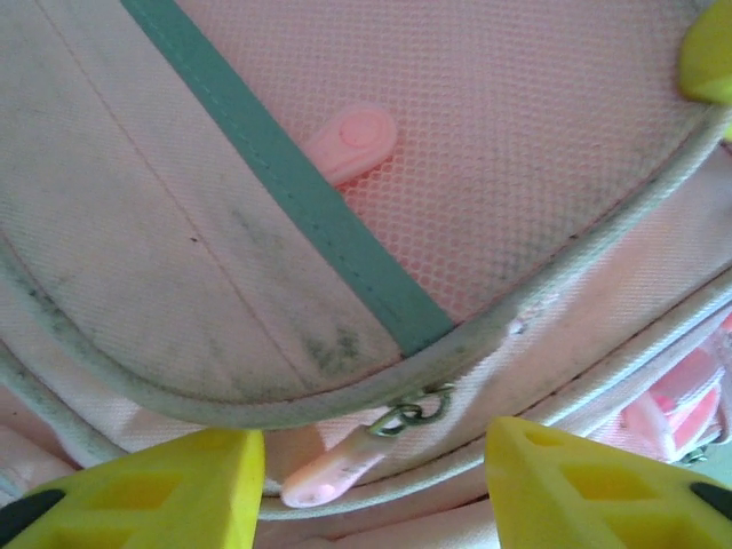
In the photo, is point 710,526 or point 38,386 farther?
point 38,386

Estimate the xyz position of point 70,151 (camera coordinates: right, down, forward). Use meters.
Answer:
(-0.059, -0.024, 0.089)

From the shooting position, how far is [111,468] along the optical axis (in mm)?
70

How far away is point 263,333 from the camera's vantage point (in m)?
0.078

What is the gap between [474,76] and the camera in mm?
92

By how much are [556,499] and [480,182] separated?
5.3 centimetres

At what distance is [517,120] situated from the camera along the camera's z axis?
0.293 ft

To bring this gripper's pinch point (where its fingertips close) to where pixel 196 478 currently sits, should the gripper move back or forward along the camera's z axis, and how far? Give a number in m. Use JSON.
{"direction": "back", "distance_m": 0.026}

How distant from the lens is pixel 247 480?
8.2 centimetres

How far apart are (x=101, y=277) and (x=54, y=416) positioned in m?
0.027

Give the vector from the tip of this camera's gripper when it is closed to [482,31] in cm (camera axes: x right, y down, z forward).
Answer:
(2.3, -8.6, 0.0)

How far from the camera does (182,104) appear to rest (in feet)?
0.292

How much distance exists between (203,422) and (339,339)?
0.093 feet

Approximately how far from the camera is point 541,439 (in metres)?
0.080

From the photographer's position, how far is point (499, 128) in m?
0.089

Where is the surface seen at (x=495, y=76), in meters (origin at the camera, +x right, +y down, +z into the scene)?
(0.027, -0.041, 0.092)

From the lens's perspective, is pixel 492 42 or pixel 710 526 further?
pixel 492 42

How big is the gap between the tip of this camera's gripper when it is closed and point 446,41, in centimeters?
8.5

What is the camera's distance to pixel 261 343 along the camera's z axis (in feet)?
0.255

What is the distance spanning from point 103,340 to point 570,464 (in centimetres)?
8.3

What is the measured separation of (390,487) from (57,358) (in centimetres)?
6.9

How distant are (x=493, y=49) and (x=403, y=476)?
0.297ft

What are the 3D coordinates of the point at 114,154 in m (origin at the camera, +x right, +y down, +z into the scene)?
(-0.050, -0.023, 0.088)

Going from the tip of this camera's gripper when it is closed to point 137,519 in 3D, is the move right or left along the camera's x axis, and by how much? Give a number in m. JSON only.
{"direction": "left", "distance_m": 0.032}
